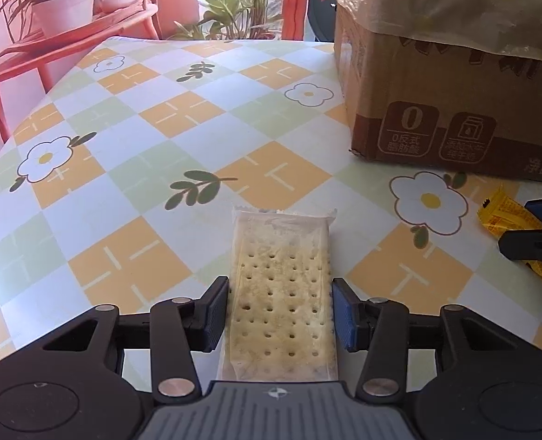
Between the potted plant at (62,4) and the large cardboard box at (470,84), the nearer to the camera turns out to be the large cardboard box.
The vector from the large cardboard box at (470,84) to the potted plant at (62,4) has a length of 722mm.
The distance from the camera to the flowered table at (136,177) is 227mm.
Out of the spot at (335,262) and the spot at (237,117), closest to the camera is the spot at (335,262).
Going straight from the flowered table at (136,177) to the spot at (74,215) covers 51mm.
Comparing the spot at (49,190) with the spot at (428,24), the object at greater depth is the spot at (49,190).
In this image, the depth of the spot at (74,215) is roughly 204mm.
A straight line from the spot at (49,190) to the spot at (69,38) would be 557mm long.
